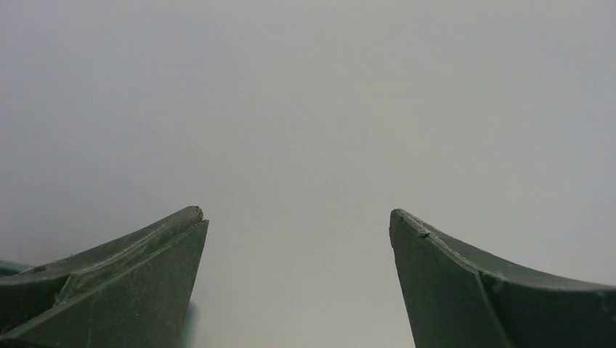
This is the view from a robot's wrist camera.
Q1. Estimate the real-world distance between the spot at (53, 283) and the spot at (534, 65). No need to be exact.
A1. 48 cm

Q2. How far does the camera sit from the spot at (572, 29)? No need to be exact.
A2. 37 cm

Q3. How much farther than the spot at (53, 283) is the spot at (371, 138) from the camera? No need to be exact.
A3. 33 cm

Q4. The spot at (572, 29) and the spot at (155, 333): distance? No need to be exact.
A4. 51 cm

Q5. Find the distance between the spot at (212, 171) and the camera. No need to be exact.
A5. 39 cm

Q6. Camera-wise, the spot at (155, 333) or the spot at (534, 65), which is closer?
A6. the spot at (155, 333)

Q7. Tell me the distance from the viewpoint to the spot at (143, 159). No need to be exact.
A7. 38 cm

